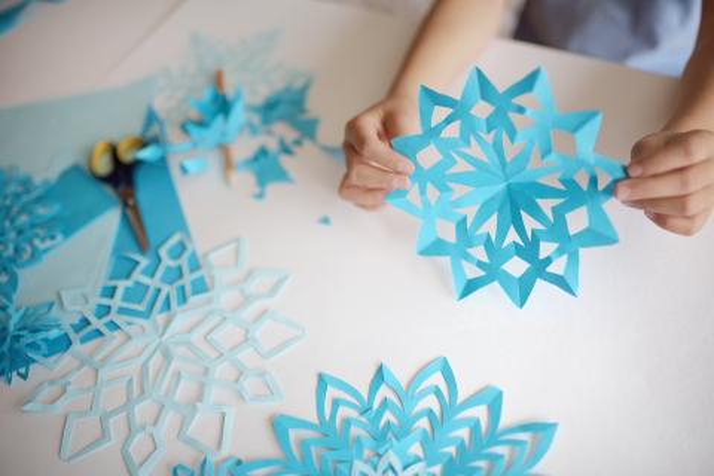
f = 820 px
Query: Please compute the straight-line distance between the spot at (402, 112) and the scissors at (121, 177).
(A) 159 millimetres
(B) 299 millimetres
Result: B
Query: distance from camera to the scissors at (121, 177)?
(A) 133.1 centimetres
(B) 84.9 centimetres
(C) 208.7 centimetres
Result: B
